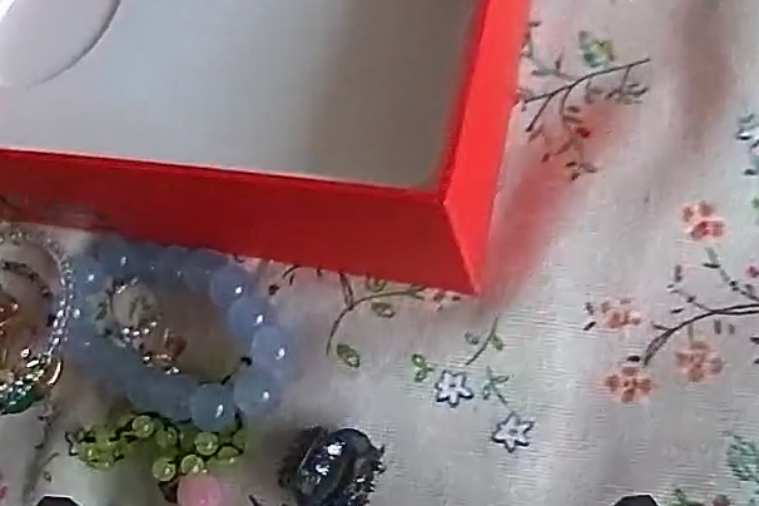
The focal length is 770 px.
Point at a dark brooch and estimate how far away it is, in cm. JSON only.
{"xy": [331, 460], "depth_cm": 17.6}
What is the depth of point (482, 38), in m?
0.147
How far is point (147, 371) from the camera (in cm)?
20.4
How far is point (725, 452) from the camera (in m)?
0.169
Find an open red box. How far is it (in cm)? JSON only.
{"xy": [239, 208], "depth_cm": 16.9}
